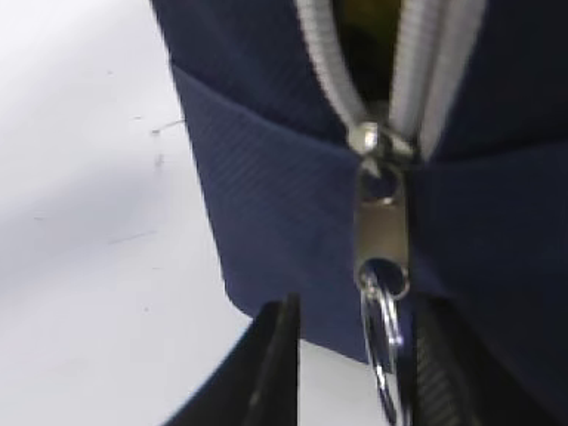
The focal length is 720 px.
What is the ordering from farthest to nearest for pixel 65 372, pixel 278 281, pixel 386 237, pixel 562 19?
pixel 65 372, pixel 278 281, pixel 386 237, pixel 562 19

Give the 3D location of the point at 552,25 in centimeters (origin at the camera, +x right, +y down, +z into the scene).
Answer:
(3.1, -2.1, 8.0)

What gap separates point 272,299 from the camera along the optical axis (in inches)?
7.11

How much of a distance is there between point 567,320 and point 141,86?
0.842ft

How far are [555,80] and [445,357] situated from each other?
3.8cm

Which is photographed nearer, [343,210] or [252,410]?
[252,410]

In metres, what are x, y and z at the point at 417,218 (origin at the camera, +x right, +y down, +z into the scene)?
(0.020, 0.001, 0.109)

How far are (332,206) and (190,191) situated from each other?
0.153 m

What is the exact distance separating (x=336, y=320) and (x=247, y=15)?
0.087m

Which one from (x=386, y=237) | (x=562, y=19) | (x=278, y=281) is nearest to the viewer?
(x=562, y=19)

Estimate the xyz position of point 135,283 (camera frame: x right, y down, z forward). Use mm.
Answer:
(-49, 23, 247)

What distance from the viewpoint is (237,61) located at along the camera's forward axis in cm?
11.2

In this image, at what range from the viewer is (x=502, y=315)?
123 mm

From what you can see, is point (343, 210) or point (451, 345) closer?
point (451, 345)

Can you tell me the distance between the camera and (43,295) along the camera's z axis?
0.254 meters

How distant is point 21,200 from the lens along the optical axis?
0.295 metres

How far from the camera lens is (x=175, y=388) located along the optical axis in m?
0.213

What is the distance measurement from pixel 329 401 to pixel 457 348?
0.347ft

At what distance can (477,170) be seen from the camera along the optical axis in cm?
10.1

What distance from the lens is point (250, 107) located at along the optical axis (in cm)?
12.2

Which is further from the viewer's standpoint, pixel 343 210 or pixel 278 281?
pixel 278 281

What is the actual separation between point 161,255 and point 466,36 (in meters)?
0.187

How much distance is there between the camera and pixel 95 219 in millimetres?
276
